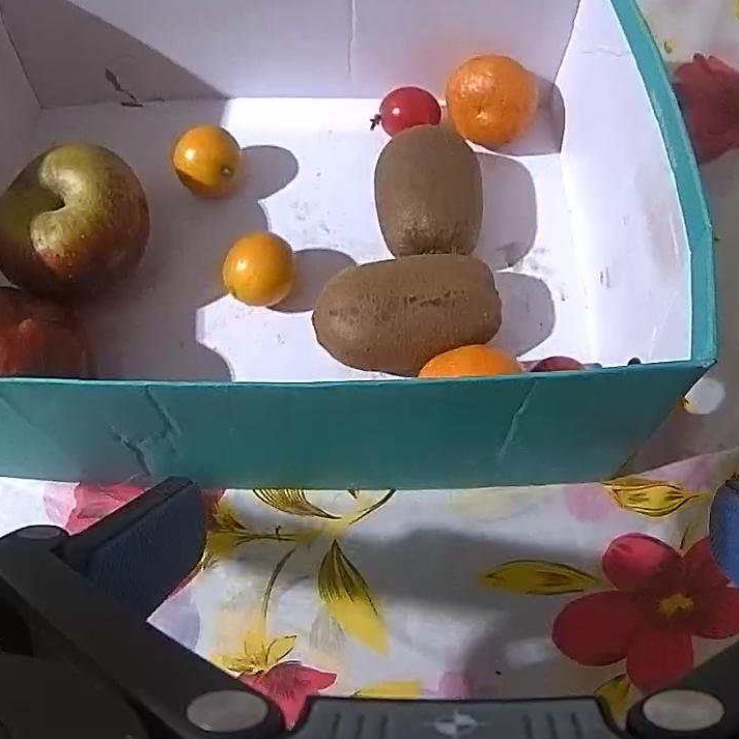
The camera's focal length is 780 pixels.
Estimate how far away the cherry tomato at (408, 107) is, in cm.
38.4
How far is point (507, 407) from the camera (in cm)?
22.2
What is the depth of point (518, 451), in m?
0.26
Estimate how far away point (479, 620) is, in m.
0.28
